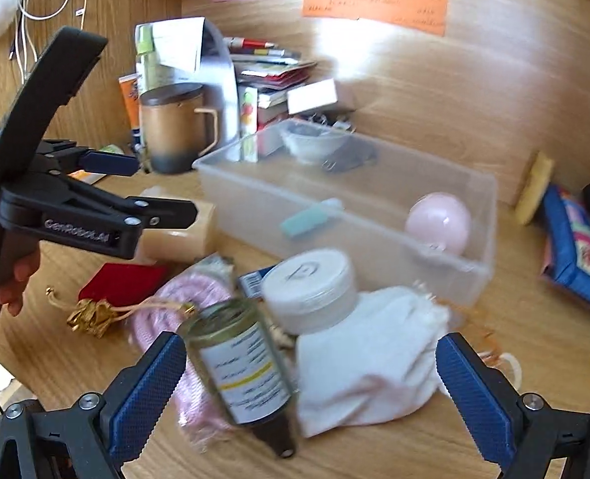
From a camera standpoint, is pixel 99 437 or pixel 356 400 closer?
pixel 99 437

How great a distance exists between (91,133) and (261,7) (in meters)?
0.344

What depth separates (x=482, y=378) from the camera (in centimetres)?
7.0

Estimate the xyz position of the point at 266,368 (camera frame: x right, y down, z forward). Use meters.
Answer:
(-0.013, 0.055, 0.123)

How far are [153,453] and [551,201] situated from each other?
46.8cm

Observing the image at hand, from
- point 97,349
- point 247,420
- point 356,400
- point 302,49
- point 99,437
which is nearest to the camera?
point 99,437

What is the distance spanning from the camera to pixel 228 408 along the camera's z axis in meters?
0.118

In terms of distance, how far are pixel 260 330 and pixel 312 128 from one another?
0.292m

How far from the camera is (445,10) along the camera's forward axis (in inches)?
10.99

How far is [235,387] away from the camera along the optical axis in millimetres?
116

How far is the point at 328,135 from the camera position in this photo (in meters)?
0.351

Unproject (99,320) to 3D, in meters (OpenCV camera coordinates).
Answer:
(-0.143, 0.057, 0.186)

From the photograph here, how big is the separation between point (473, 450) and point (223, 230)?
28.7 cm

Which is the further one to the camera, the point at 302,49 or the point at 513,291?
the point at 302,49

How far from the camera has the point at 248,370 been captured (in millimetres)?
118

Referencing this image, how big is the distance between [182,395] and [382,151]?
11.73 inches

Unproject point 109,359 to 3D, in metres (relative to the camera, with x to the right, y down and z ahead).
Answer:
(-0.140, 0.087, 0.187)

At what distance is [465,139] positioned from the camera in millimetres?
367

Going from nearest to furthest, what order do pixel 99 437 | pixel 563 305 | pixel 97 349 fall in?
pixel 99 437 < pixel 97 349 < pixel 563 305

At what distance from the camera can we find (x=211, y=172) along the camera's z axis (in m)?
0.255

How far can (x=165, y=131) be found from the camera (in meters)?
0.359

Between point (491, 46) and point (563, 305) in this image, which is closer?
point (563, 305)

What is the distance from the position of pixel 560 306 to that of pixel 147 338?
0.379 meters
